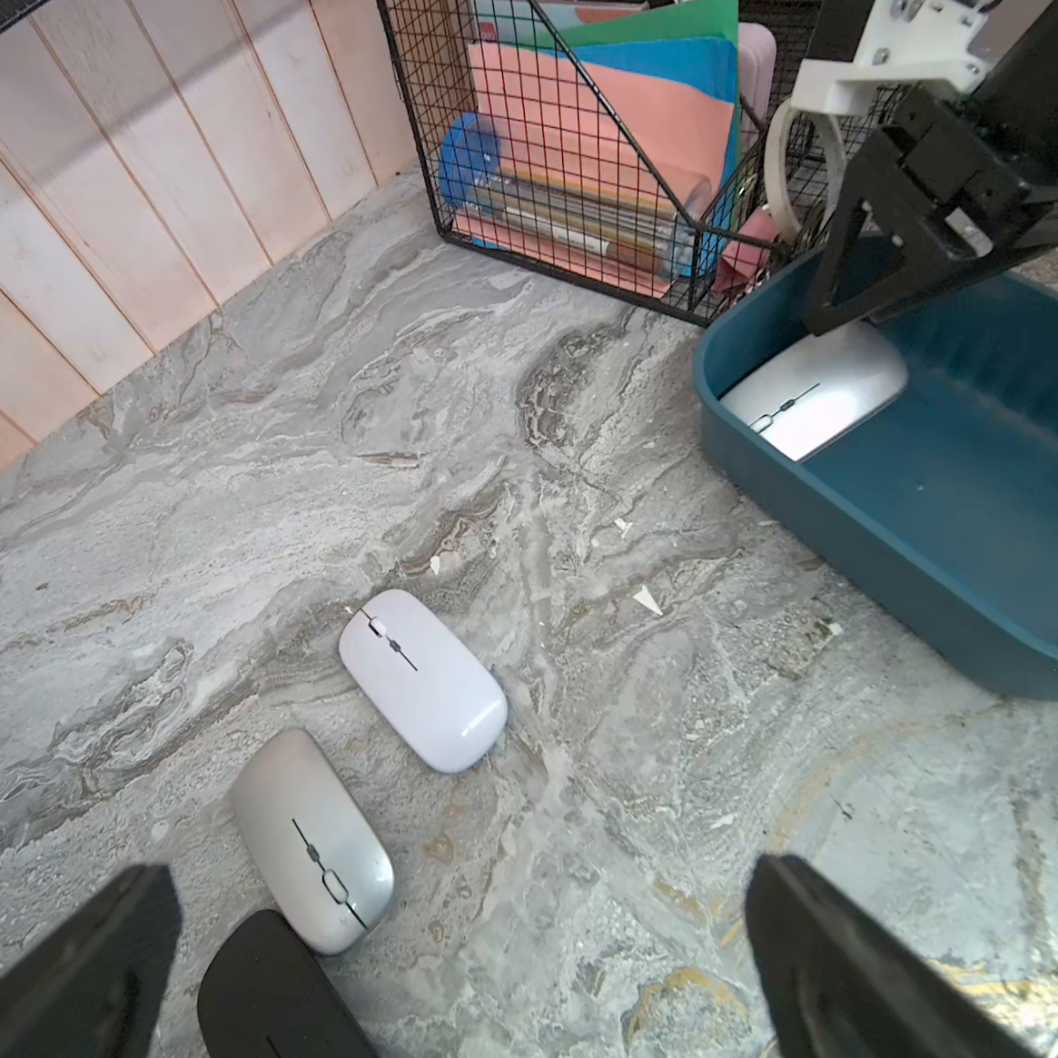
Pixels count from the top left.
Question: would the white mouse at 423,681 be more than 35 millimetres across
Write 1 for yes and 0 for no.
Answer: 1

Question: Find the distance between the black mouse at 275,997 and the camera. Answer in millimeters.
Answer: 282 millimetres or so.

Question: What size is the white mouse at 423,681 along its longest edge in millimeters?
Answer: Best guess, 107 millimetres.

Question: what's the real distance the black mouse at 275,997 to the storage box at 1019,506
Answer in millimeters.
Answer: They're about 437 millimetres apart.

